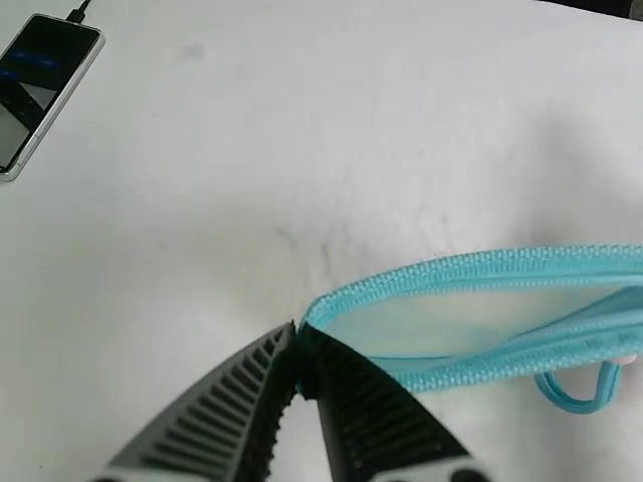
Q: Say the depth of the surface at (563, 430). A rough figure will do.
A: ~0.26 m
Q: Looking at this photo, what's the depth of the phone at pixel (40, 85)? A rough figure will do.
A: ~0.32 m
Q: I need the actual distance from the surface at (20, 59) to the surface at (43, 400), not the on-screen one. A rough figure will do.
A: ~0.23 m
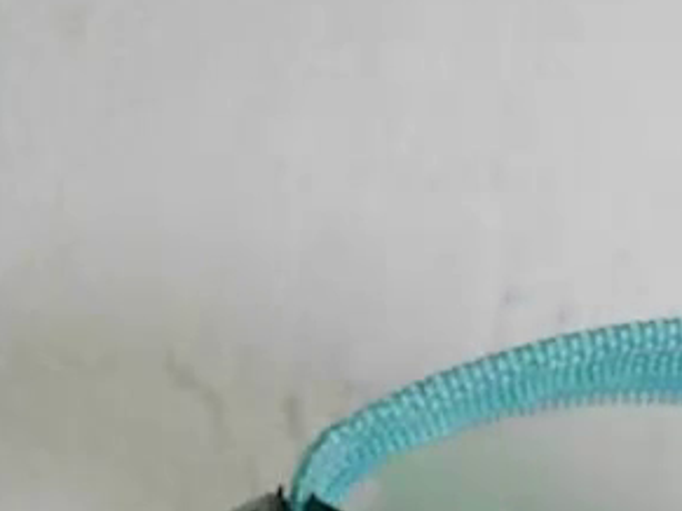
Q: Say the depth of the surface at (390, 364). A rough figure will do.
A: ~0.30 m
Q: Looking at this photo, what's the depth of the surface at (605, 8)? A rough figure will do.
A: ~0.32 m
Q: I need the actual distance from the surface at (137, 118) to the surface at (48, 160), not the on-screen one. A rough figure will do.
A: ~0.03 m
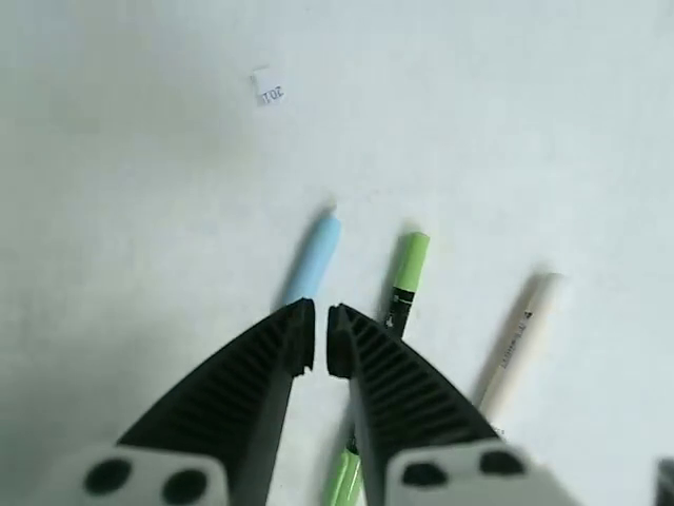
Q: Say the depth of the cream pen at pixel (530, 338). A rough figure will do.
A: ~0.21 m
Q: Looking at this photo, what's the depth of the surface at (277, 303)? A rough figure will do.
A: ~0.21 m
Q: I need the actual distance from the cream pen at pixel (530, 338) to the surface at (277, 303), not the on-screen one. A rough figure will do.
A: ~0.11 m
